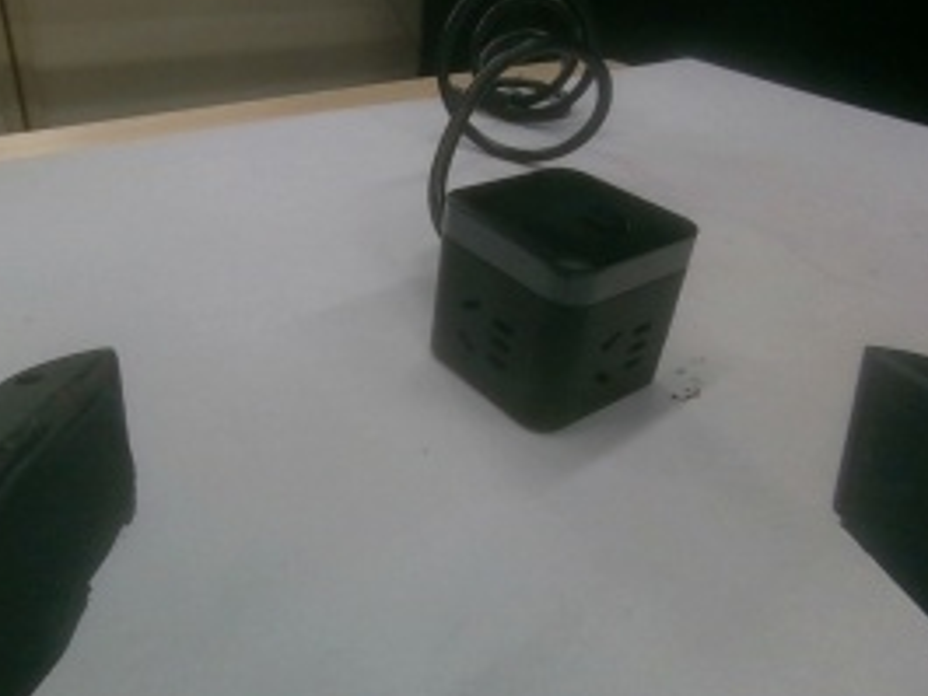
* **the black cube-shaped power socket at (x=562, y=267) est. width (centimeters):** 7.3
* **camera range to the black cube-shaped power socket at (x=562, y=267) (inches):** 7.9
